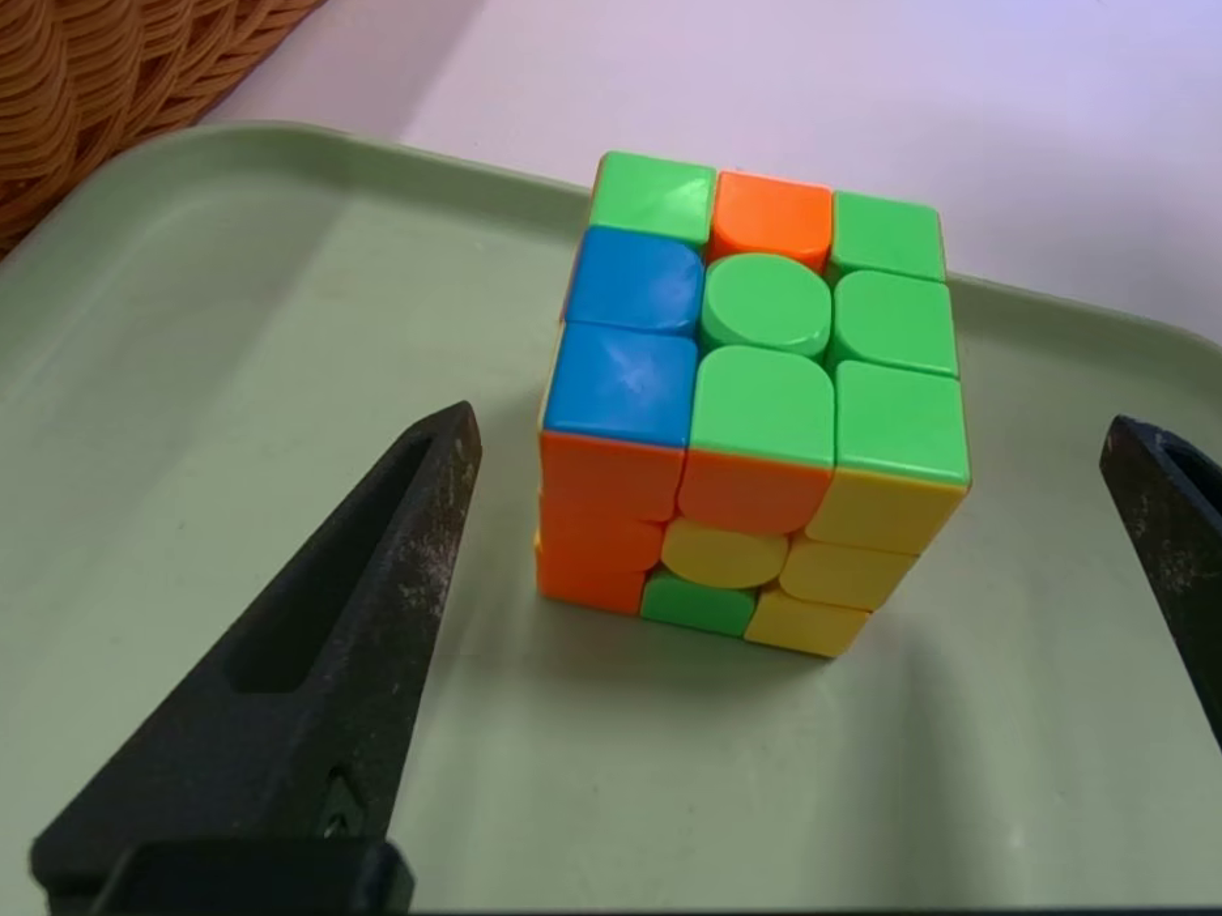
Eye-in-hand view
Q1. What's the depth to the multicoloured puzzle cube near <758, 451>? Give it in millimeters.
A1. The depth is 106 millimeters.

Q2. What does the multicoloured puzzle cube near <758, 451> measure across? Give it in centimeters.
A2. 6 centimeters, roughly.

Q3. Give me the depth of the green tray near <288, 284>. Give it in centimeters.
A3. 18 centimeters, roughly.

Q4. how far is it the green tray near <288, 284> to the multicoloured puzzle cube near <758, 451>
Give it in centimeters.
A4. That's roughly 13 centimeters.

